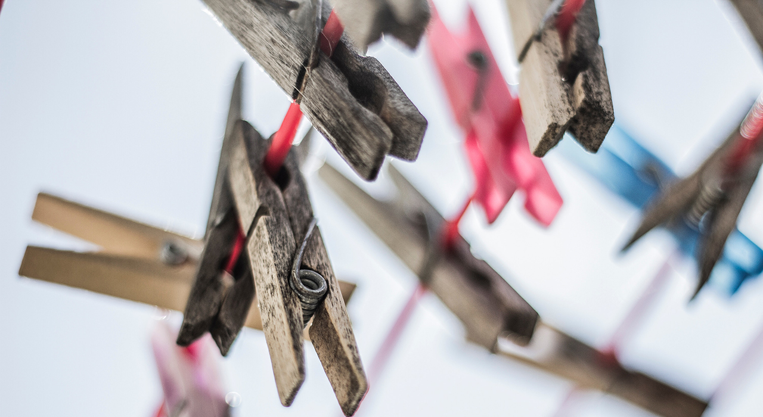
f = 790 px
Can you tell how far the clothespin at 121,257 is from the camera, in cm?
17.0 centimeters.

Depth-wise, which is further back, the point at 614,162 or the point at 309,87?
The point at 614,162.

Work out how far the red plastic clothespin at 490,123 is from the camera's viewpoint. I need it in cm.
19.9 centimeters.

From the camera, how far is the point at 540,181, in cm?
19.0 centimeters.

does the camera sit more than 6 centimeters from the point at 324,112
Yep.

